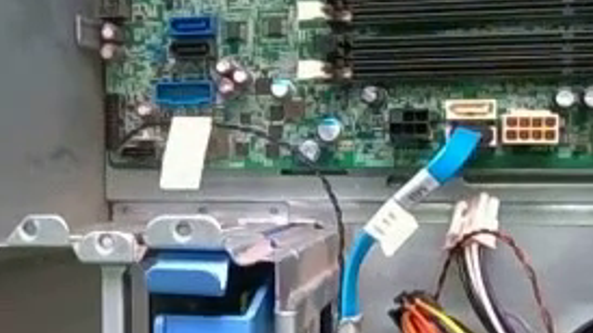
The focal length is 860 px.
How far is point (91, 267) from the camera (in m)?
0.335
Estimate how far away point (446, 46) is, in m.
0.302
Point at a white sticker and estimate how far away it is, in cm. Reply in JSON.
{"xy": [191, 130], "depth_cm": 27.0}
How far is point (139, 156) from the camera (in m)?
0.328
